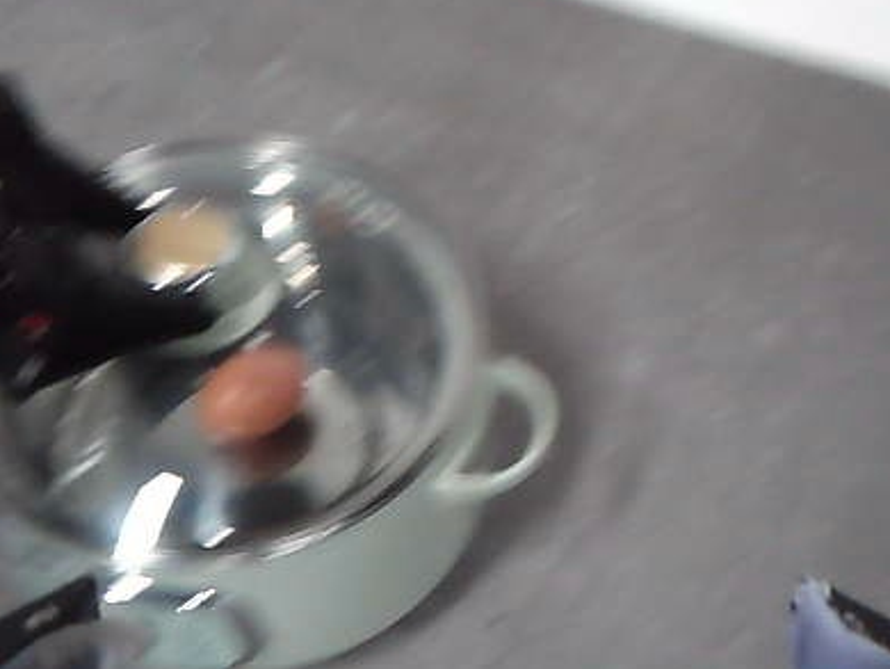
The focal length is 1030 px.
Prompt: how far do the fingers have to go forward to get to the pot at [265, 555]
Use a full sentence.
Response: Ignoring sideways offset, the pot at [265, 555] is ahead of the fingertips along the approach axis by 0.236 m.

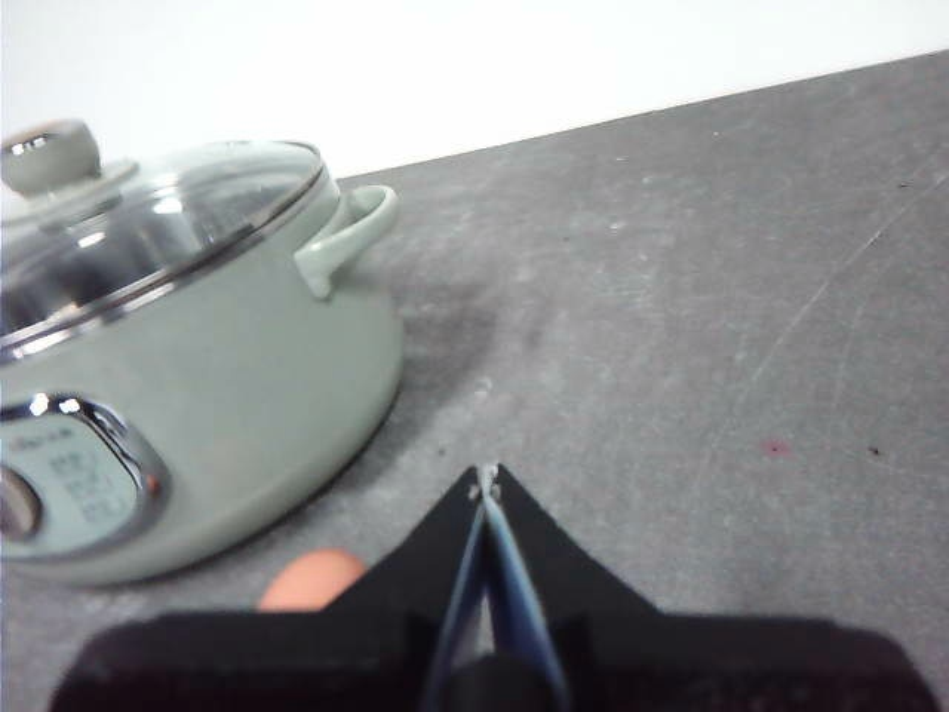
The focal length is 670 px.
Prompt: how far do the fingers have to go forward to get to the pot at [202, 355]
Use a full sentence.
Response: Ignoring sideways offset, the pot at [202, 355] is ahead of the fingertips along the approach axis by 0.139 m.

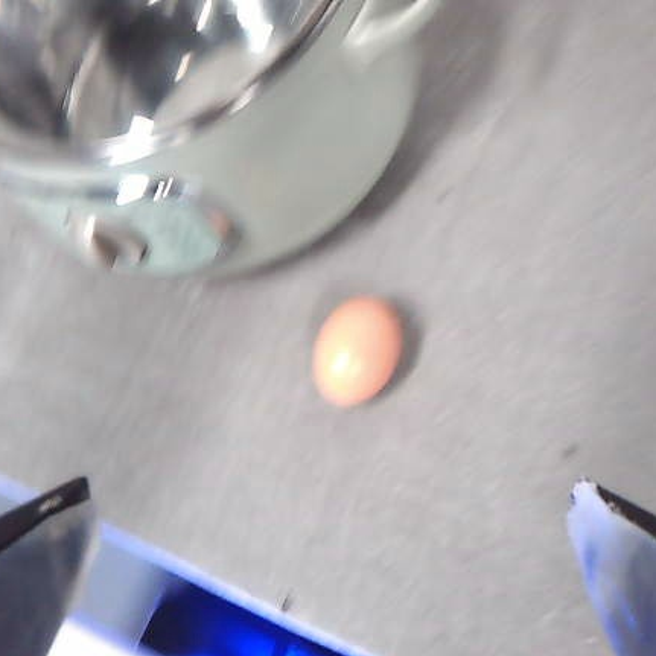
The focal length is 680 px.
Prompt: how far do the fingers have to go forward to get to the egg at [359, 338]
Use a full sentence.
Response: Ignoring sideways offset, the egg at [359, 338] is ahead of the fingertips along the approach axis by 0.215 m.

